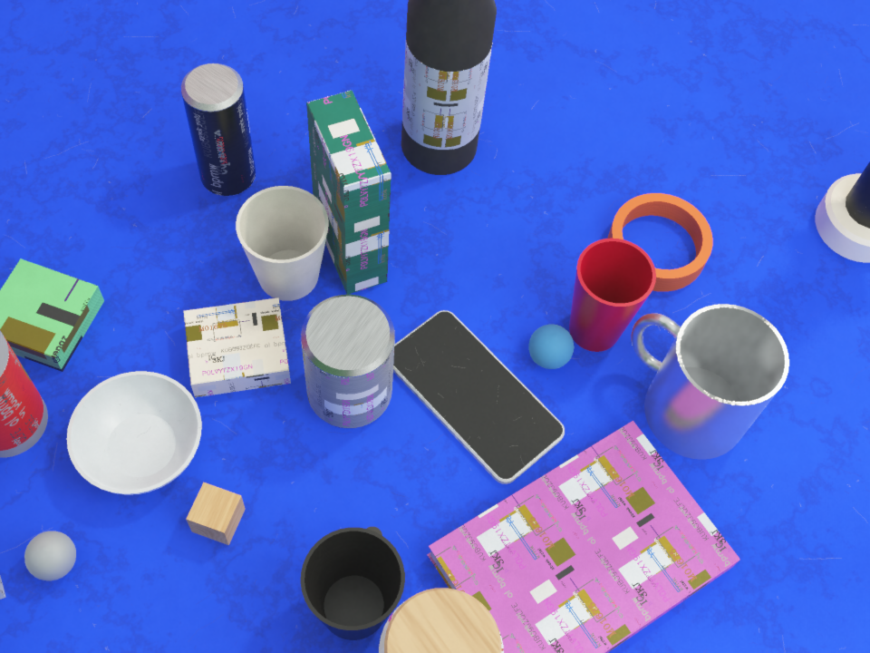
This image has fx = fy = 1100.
The range from the camera to the can located at [219, 128] is 962 mm.
The distance between the lens and the ball located at [551, 346] is 956 mm.
Measured from the camera, the spot at [750, 182] is 1099 mm away.
Looking through the camera, the box located at [46, 313] is about 955 mm away.
